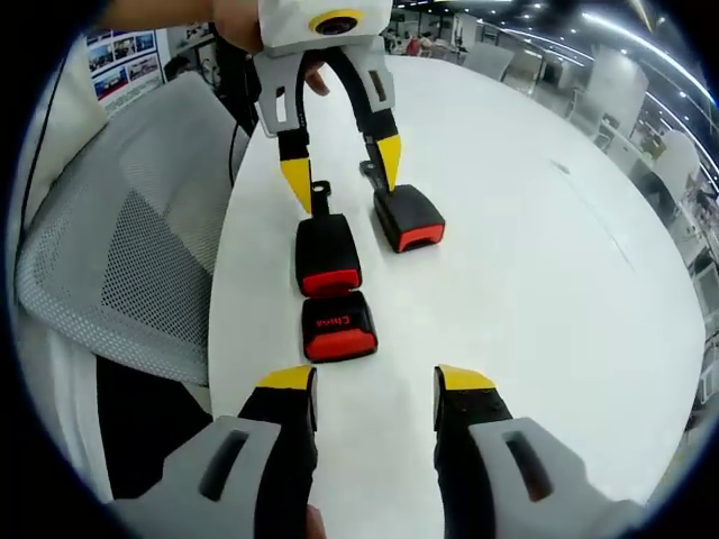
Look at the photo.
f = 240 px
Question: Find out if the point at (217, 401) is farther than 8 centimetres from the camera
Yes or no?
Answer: Yes.

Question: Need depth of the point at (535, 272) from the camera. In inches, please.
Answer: The depth is 8.6 inches.

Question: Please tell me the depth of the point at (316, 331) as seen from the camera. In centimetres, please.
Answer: Looks like 15.2 centimetres.

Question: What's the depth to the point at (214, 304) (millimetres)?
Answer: Estimated at 188 millimetres.

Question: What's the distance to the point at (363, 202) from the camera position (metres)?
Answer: Maybe 0.264 metres.

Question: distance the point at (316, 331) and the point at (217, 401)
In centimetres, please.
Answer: They're about 10.7 centimetres apart.

